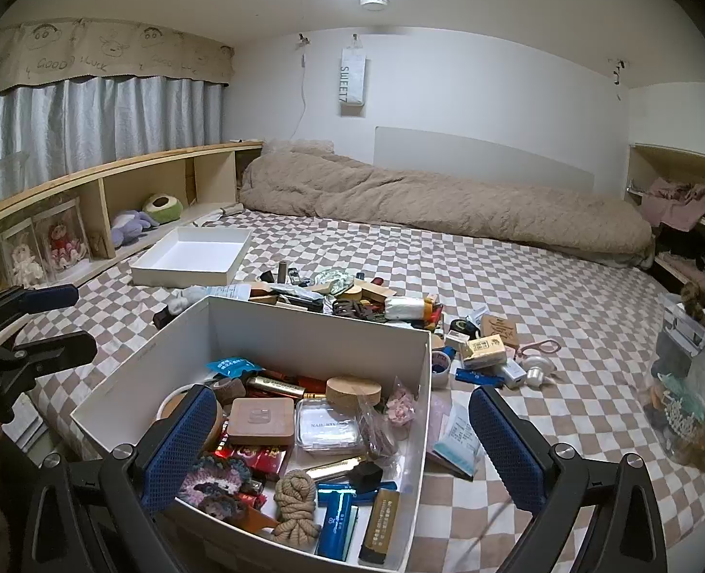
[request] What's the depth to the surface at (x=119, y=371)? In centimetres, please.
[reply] It's about 23.5 centimetres away.
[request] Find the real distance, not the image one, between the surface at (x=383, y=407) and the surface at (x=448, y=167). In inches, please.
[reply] Roughly 48.9 inches in a straight line.
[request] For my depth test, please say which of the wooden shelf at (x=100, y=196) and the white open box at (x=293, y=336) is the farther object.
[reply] I think the wooden shelf.
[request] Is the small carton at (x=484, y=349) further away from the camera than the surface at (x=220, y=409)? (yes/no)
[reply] yes
